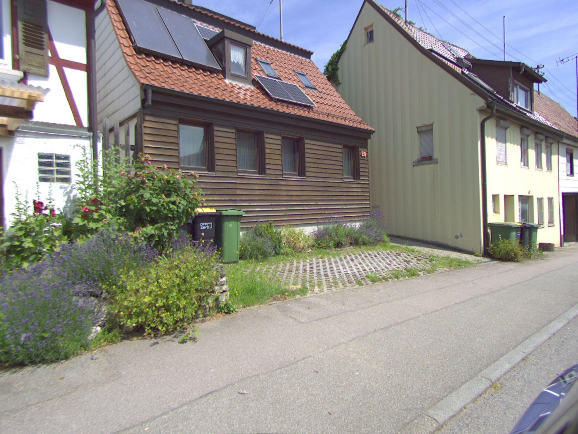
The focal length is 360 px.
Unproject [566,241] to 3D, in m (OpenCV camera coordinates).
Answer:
(13.90, 1.16, 18.98)

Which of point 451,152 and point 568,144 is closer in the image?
point 451,152

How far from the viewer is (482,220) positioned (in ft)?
36.3

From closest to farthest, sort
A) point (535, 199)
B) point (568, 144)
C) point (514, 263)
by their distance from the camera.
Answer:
1. point (514, 263)
2. point (535, 199)
3. point (568, 144)

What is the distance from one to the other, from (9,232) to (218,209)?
3.55 metres

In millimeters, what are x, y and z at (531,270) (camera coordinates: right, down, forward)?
(5664, 1211, 8810)

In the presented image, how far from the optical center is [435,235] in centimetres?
1219

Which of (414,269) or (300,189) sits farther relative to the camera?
(300,189)

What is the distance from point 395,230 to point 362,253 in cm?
424

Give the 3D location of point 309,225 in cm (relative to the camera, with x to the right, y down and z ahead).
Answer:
(54, 23, 993)

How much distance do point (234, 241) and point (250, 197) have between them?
1495 mm

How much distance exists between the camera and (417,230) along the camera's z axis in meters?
12.7

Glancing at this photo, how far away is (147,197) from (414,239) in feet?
34.3

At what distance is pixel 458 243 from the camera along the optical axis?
459 inches

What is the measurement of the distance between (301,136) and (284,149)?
1.87 feet

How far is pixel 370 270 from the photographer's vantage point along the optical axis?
7.58m

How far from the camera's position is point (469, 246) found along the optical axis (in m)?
11.3

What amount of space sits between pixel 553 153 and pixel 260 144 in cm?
1413

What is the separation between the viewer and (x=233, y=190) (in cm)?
812

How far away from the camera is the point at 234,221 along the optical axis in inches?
286

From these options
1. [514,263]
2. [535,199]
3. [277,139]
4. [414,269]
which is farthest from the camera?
[535,199]

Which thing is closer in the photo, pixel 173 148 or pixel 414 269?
pixel 173 148

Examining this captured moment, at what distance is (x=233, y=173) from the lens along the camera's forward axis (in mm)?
8113
